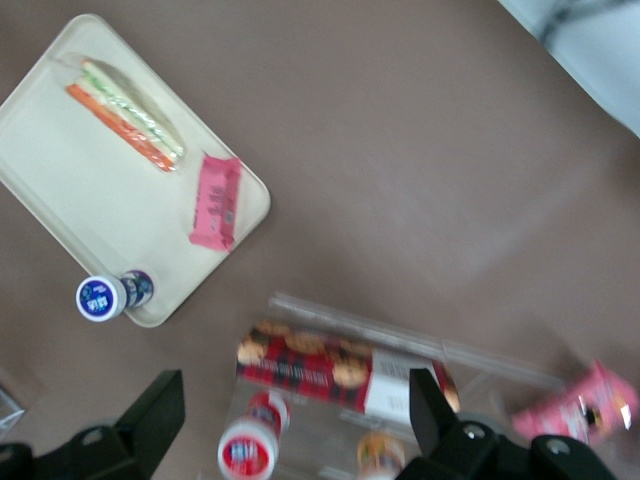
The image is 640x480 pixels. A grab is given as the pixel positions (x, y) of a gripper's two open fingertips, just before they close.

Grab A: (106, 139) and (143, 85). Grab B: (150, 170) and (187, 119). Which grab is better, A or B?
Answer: A

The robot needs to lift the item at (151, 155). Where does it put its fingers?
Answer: [[100, 130], [143, 89]]

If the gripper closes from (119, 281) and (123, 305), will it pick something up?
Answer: No

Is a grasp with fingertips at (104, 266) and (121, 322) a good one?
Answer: Yes

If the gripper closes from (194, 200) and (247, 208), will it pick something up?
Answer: Yes

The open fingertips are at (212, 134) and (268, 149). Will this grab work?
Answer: No

